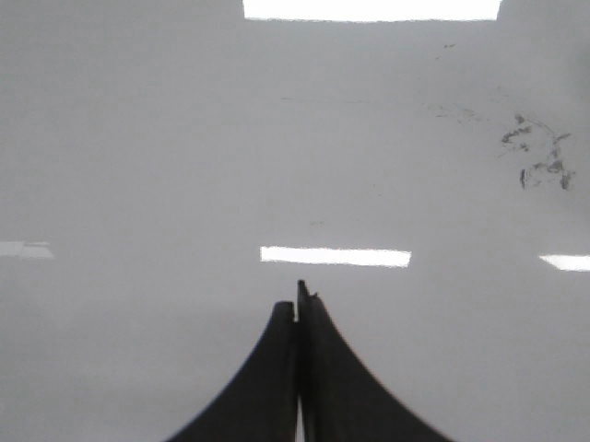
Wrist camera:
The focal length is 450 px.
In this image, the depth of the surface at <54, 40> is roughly 14.5 inches.
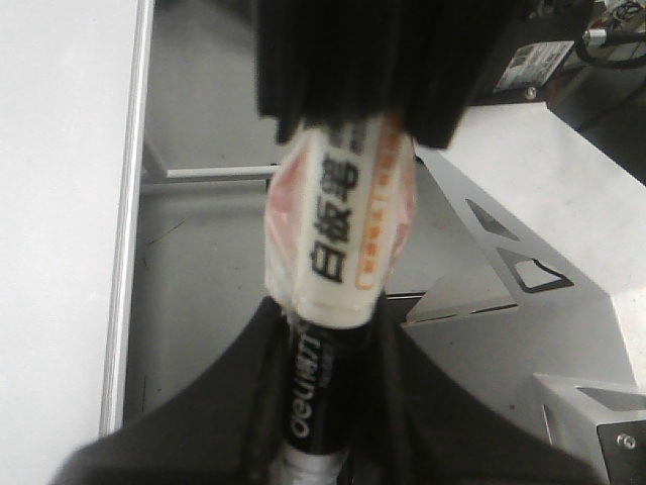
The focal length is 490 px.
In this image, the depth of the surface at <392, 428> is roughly 2.8 inches.
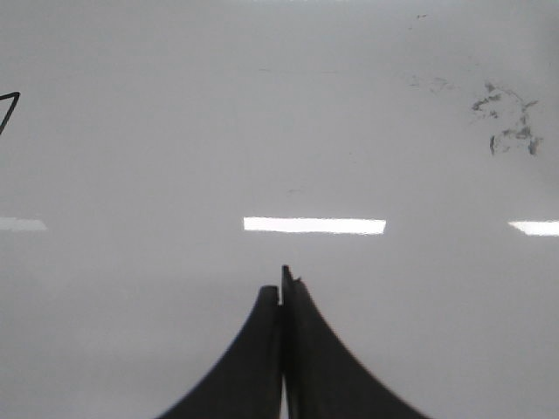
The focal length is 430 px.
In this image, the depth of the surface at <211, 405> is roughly 2.5 inches.
